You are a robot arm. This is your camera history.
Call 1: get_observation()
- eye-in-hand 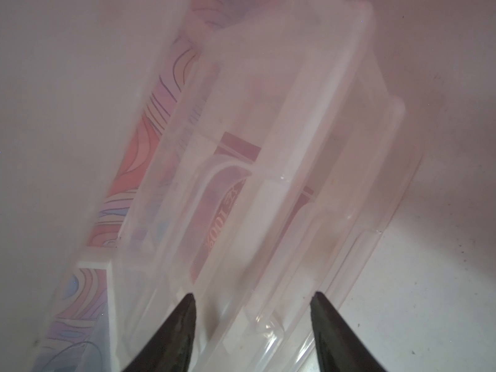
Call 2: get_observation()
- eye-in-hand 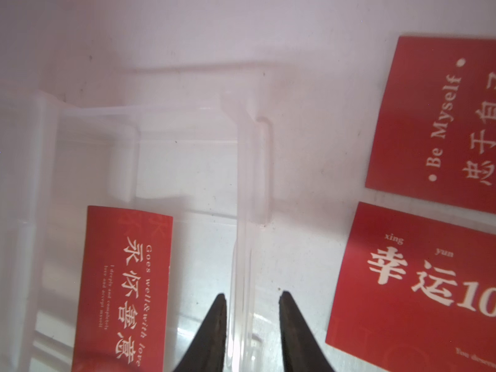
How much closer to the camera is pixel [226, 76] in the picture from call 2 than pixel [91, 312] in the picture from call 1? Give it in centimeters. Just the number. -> 43.4
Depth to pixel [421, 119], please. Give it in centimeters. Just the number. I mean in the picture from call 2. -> 13.2
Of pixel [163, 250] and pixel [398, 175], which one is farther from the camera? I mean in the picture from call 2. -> pixel [163, 250]
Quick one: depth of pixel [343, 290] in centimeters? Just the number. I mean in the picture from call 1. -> 18.5
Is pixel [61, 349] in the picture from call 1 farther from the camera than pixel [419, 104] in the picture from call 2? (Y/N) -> Y
